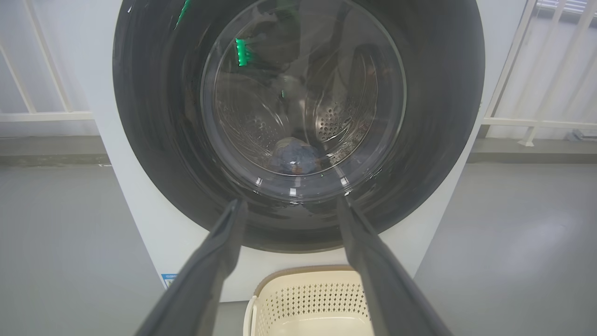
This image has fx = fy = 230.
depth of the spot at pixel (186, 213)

~0.346 m.

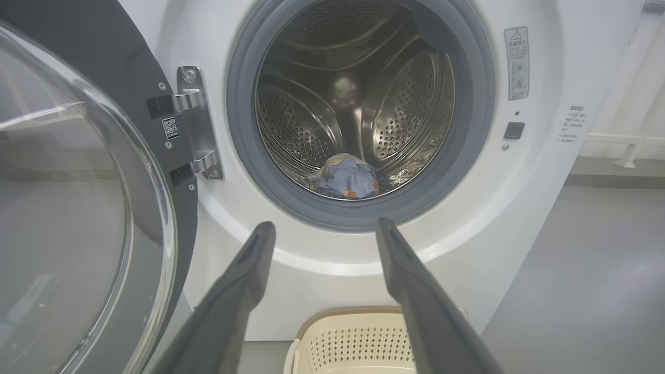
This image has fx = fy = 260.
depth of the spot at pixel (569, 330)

~0.524 m.

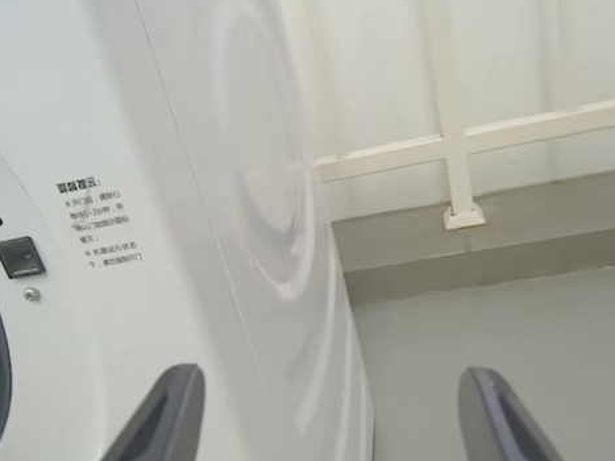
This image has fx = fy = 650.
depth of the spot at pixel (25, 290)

~0.348 m.

